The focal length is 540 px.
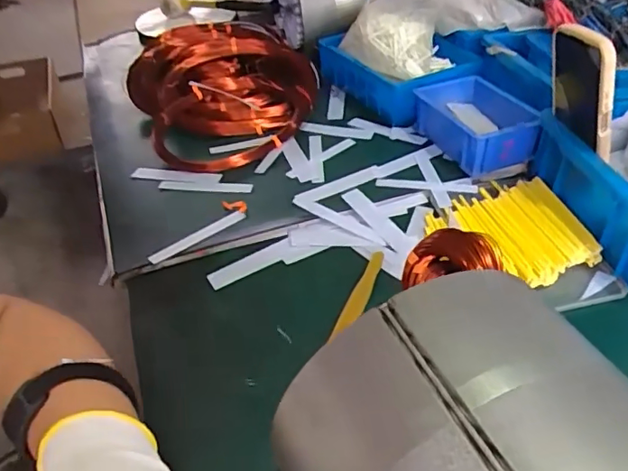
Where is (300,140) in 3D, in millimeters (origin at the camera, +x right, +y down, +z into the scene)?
(-18, -122, 689)

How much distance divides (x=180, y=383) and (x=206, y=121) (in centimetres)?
41.8

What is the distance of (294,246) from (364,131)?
0.774 ft

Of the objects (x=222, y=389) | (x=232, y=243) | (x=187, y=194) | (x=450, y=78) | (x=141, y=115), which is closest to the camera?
(x=222, y=389)

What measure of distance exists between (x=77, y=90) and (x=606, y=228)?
7.357 ft

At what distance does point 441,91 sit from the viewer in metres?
0.696

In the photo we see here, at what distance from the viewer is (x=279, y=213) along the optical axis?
576 mm

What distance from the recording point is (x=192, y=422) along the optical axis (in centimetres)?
41.1

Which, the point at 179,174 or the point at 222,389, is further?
the point at 179,174

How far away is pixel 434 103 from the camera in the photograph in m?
0.685

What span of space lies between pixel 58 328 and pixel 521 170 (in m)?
0.515

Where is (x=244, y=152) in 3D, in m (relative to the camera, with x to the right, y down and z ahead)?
(-0.087, -0.105, 0.677)

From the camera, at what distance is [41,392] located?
0.962 ft

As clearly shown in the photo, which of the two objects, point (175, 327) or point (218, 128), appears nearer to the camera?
point (175, 327)

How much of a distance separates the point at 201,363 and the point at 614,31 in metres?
0.637

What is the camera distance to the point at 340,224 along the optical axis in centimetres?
56.5

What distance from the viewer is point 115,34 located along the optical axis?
109.6 cm

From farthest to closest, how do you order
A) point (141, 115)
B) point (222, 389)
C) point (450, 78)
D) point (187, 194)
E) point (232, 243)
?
1. point (141, 115)
2. point (450, 78)
3. point (187, 194)
4. point (232, 243)
5. point (222, 389)

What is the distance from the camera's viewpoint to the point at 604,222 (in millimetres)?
501

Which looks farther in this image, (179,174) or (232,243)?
(179,174)

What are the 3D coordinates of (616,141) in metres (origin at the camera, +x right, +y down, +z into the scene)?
(0.332, -0.103, 0.590)

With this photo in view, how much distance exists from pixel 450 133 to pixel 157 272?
0.405 meters

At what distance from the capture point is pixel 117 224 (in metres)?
0.590
